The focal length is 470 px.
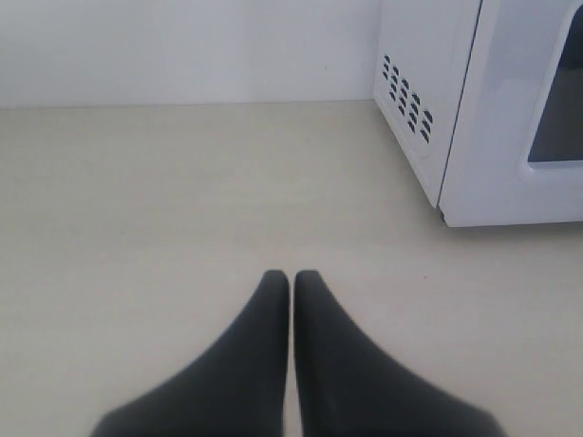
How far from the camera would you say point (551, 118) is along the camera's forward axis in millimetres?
342

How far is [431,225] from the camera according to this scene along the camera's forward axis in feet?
1.42

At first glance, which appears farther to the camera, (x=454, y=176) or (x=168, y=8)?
(x=168, y=8)

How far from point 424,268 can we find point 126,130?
41.3 cm

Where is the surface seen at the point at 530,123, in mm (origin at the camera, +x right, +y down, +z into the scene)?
(175, -70, 342)

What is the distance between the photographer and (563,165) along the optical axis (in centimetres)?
37.1

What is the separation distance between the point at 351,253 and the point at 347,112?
292 millimetres

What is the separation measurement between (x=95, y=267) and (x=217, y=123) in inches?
11.14

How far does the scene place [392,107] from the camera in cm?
55.6

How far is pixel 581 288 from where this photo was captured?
371 millimetres

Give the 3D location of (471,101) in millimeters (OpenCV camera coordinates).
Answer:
(132, -86, 341)

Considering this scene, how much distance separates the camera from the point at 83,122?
0.62 meters

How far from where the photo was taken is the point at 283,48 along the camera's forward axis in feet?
2.00

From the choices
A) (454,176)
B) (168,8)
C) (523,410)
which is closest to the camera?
(523,410)

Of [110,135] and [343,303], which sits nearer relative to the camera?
[343,303]

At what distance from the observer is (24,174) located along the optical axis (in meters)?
0.51

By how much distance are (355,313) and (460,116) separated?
0.566 ft

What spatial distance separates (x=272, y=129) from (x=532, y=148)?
0.32 meters

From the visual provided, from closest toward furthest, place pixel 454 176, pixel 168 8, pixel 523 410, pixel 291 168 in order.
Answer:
pixel 523 410
pixel 454 176
pixel 291 168
pixel 168 8

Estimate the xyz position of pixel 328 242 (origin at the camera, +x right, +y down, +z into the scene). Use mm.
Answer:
(33, 21, 416)

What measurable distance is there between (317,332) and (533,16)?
0.29 meters

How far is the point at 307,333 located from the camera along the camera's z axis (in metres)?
0.09

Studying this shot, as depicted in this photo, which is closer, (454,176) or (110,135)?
(454,176)
